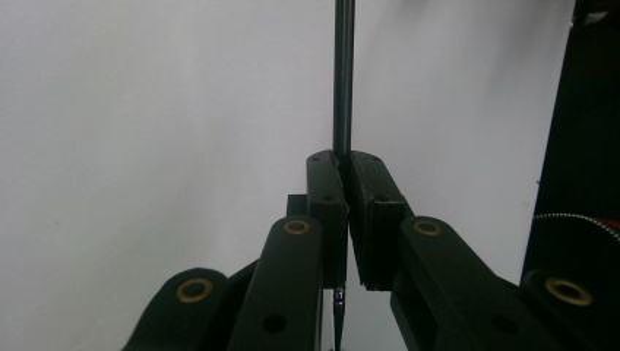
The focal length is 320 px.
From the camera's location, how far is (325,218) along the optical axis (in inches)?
3.22

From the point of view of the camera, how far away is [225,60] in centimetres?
19.0

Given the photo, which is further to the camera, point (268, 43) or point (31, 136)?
point (268, 43)

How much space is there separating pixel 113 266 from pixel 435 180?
0.189 m

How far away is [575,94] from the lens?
240 mm

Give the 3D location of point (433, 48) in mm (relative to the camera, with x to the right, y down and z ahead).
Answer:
(87, -90, 224)

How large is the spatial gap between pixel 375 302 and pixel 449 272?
13.2cm

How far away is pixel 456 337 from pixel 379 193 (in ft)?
0.129

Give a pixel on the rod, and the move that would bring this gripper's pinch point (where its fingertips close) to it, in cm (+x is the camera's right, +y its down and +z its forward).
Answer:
(344,72), offset (0.2, -3.7, -0.5)

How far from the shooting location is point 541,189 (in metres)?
0.219

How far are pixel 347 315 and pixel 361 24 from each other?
185 mm

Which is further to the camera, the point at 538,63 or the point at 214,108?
the point at 538,63

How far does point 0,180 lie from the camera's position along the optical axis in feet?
0.504

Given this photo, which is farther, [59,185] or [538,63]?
[538,63]

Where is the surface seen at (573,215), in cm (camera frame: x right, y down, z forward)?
(17.5, 2.7, 20.9)

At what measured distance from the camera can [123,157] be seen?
0.167 metres

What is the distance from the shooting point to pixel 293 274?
61 millimetres

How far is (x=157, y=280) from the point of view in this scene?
160 millimetres
